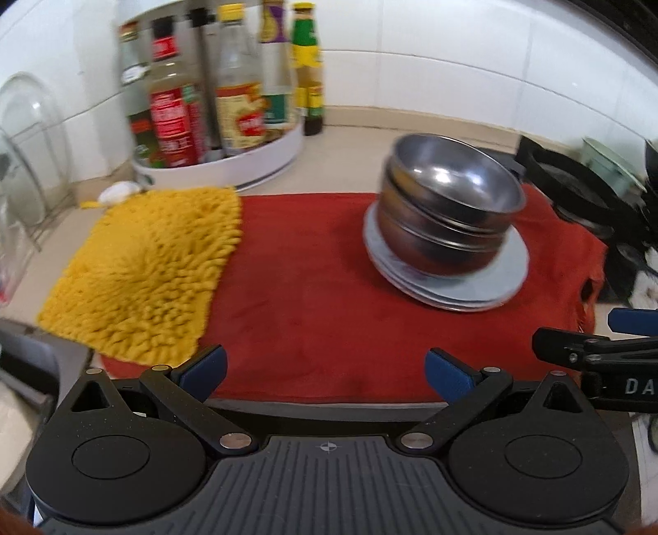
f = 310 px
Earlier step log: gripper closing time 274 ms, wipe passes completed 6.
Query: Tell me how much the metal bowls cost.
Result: I can't tell the price of the bowls from a photo.
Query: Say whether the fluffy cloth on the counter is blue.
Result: No, the fluffy cloth is yellow.
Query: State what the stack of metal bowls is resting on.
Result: On white plates
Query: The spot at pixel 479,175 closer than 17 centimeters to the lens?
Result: No
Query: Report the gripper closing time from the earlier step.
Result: 274 ms
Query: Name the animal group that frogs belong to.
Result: Frogs are amphibians.
